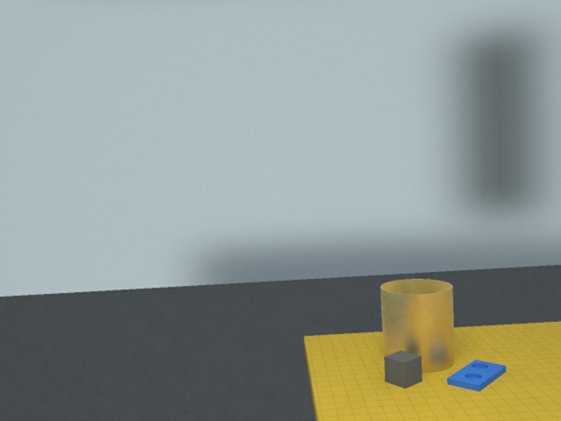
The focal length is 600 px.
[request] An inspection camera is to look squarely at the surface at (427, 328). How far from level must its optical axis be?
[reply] 1°
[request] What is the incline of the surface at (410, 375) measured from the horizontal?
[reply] 90°
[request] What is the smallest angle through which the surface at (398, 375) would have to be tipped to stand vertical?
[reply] 0°
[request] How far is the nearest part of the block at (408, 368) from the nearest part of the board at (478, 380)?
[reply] 3.8 cm
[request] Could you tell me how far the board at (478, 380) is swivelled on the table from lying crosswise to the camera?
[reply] 48°
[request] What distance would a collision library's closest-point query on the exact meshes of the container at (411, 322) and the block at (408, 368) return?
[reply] 1.3 cm
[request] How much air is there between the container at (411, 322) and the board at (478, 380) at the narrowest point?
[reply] 2.9 cm
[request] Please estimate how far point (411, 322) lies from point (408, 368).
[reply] 8.0 cm
